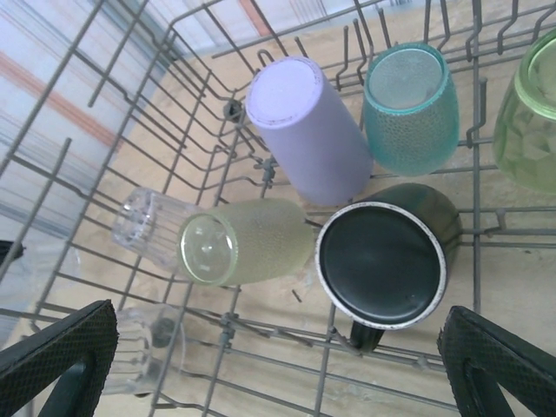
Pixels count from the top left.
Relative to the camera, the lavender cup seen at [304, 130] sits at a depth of 0.241 m.
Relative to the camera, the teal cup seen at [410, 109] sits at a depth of 0.227 m.
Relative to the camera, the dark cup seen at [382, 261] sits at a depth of 0.207 m.
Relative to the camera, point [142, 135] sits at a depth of 0.707 m.
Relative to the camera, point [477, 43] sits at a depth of 0.388 m.
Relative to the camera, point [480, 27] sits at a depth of 0.394 m.
